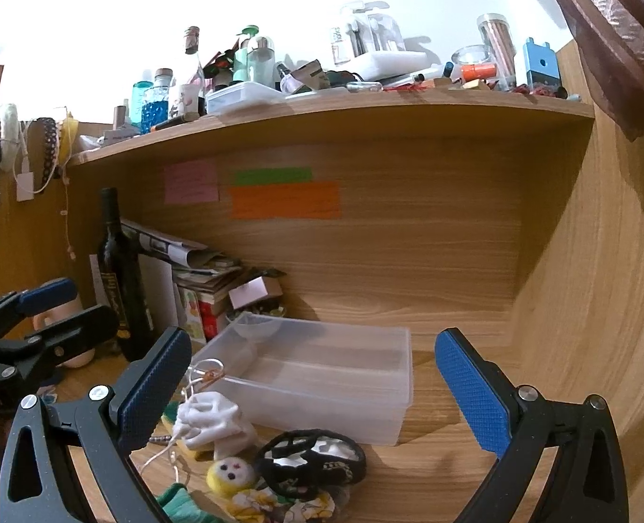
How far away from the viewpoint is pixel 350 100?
0.234 m

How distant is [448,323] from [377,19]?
20.93 inches

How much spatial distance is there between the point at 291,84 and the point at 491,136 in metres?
0.307

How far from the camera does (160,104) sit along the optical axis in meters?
0.321

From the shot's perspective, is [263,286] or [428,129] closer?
[428,129]

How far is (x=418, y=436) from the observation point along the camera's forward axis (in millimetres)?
280

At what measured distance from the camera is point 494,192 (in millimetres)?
406

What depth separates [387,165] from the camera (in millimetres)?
442

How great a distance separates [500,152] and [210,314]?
0.560 m

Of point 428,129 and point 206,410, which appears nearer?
point 206,410

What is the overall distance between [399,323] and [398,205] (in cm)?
20.9

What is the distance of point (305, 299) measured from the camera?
54.0 cm

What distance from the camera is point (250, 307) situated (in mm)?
494

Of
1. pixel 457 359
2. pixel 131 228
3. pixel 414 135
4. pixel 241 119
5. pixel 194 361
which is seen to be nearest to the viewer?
pixel 457 359

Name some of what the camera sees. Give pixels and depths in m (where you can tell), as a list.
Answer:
- green cloth (188, 518)
- wooden side wall (603, 292)
- empty clear plastic bin (320, 376)
- black-and-white mask (311, 456): 0.194 m
- white drawstring pouch (211, 418): 0.233 m
- floral cloth (282, 510)

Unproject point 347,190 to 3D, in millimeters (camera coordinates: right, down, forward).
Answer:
(42, -117, 470)

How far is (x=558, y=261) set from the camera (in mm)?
282

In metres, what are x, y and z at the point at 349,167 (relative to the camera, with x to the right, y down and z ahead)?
(0.046, -0.153, 0.458)
